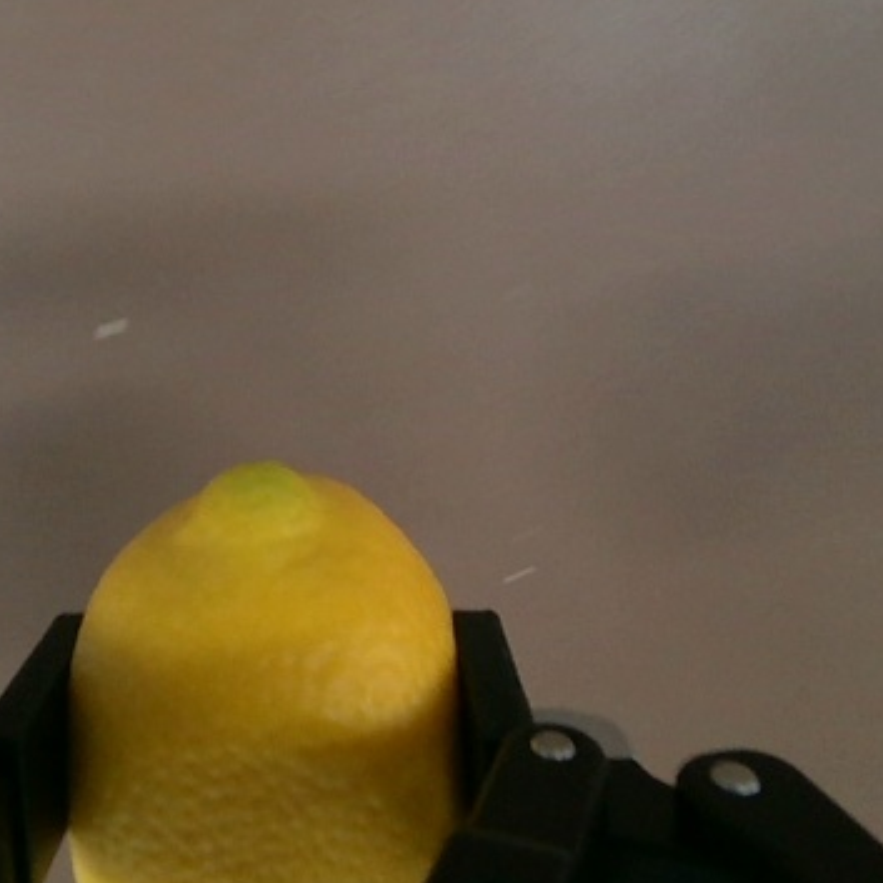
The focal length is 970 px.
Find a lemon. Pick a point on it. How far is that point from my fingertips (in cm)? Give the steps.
Where the fingertips would meet: at (275, 654), depth: about 16.4 cm
Lemon: at (263, 666), depth: about 12.3 cm
Ahead = object depth - fingertip depth = 12.3 - 16.4 = -4.1 cm
Right of the fingertips: about 0.1 cm
Down from the fingertips: about -1.3 cm
Distance = sqrt(ahead^2 + right^2 + down^2) = sqrt((-4.1)^2 + 0.1^2 + (-1.3)^2) = 4.3 cm
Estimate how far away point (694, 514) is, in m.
0.330
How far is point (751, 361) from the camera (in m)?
0.319
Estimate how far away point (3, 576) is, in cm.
33.6
